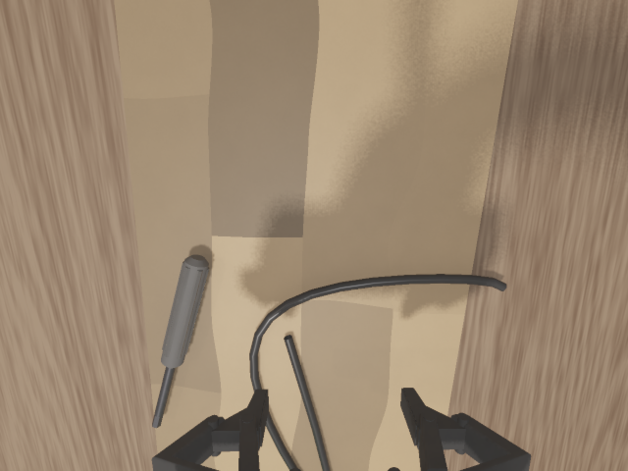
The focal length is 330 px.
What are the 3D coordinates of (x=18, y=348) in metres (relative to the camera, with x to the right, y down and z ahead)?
(-0.201, 0.077, 0.227)

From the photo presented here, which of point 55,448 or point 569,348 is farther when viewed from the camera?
point 55,448

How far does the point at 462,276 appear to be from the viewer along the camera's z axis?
0.201m

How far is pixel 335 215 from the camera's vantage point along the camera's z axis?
0.648ft

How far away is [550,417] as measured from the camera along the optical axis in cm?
23.3

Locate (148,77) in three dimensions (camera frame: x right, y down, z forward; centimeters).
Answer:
(-8.9, -8.6, 18.0)

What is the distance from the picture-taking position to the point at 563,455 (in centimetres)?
24.1

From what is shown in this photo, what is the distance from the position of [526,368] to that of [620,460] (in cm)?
10.9

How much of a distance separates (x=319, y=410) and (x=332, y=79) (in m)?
0.212

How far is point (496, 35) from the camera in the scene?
0.172 metres

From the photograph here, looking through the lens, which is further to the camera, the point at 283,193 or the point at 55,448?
the point at 55,448

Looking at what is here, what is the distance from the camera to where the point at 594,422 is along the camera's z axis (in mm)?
233

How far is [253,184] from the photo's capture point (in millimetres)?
194

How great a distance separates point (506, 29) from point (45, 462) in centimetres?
41.6

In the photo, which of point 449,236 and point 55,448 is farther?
point 55,448

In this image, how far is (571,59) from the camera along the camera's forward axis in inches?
6.95

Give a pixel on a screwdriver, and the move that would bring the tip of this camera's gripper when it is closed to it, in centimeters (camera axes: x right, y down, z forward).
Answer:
(181, 324), offset (-9.1, -2.9, 3.2)

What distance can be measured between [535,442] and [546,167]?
0.636ft
